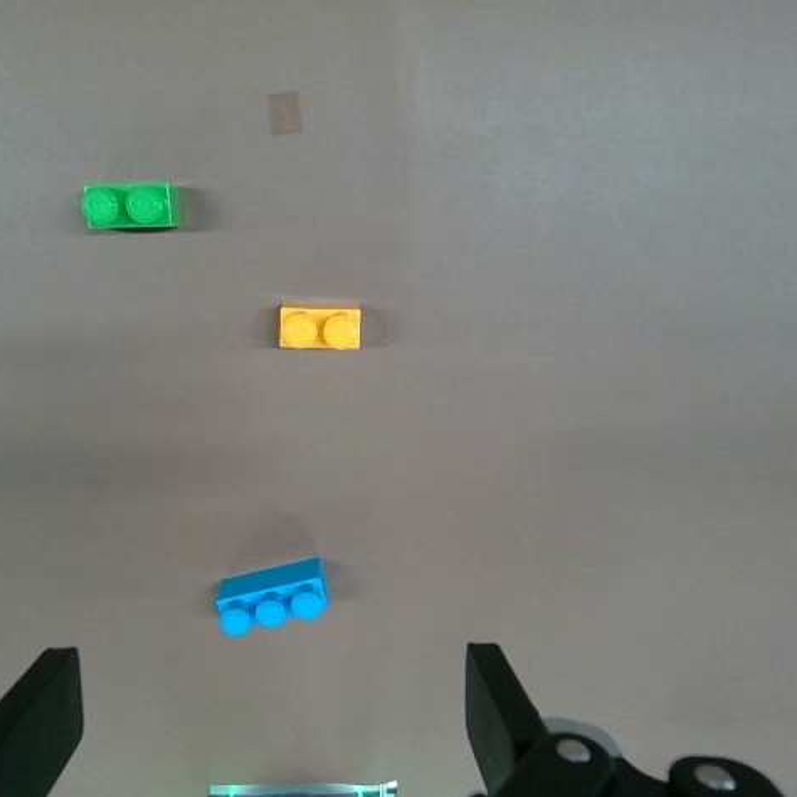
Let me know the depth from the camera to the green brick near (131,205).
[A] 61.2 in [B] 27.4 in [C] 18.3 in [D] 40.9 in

[C]

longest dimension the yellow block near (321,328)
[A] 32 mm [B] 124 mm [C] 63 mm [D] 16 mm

[C]

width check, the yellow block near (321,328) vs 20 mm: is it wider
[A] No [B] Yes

[B]

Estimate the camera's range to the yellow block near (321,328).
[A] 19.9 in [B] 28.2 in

[A]

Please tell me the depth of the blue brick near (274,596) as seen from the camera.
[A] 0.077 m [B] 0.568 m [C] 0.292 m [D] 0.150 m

[B]

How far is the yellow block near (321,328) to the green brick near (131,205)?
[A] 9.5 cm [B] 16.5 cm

[B]

